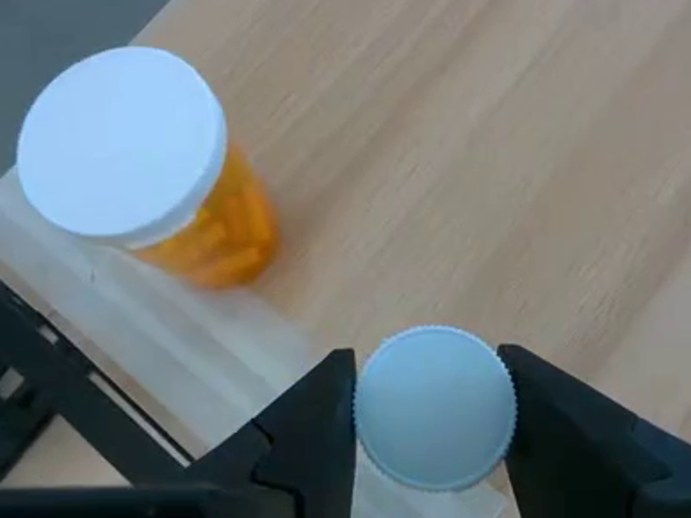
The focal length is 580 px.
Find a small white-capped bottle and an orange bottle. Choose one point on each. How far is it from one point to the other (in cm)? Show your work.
Small white-capped bottle: pixel (435, 404), depth ≈ 9.0 cm
Orange bottle: pixel (146, 162), depth ≈ 12.1 cm
Offset across the image ≈ 7.2 cm
Depth offset = 12.1 - 9.0 = 3.1 cm
Total distance = √(offset across the image² + depth offset²) = √(7.2² + 3.1²) = 7.8 cm
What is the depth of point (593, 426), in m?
0.072
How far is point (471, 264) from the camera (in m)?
0.177
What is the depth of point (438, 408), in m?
0.090
